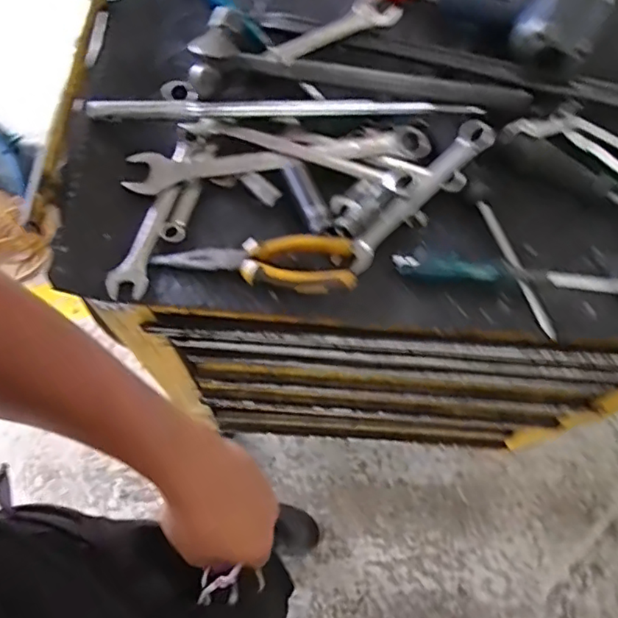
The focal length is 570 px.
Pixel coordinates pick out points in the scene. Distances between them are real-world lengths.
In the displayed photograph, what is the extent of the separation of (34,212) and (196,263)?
0.164 metres

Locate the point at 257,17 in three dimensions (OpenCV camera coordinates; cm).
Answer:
(-6.1, -34.2, 66.3)

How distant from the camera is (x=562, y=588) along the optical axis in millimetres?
1339

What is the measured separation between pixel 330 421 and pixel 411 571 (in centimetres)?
51.2

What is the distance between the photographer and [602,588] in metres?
1.360

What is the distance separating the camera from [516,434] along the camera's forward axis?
1105 millimetres

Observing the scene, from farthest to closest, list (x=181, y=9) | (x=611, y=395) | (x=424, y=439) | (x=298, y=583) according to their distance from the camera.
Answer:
1. (x=298, y=583)
2. (x=424, y=439)
3. (x=611, y=395)
4. (x=181, y=9)

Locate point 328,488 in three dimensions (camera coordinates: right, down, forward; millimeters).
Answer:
(48, 441, 1398)

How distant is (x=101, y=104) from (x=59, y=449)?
1105mm

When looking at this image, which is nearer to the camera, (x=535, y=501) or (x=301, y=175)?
(x=301, y=175)

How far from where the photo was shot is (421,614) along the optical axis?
131.8cm

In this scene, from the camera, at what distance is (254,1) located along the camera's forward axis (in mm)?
688

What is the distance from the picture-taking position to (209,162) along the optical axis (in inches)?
22.64

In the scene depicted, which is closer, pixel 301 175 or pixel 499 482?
pixel 301 175

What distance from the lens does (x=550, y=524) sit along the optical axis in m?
1.382

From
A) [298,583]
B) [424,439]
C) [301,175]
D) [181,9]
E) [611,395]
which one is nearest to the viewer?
[301,175]

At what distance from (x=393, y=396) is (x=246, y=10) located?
55.9cm

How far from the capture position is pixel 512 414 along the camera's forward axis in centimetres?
89.5

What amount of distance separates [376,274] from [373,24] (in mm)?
298

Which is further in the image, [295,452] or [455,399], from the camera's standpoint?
[295,452]

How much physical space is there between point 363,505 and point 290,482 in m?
0.186

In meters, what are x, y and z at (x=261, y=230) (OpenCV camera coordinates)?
(-0.047, -0.077, 0.560)

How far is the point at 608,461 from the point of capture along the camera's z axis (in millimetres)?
1486
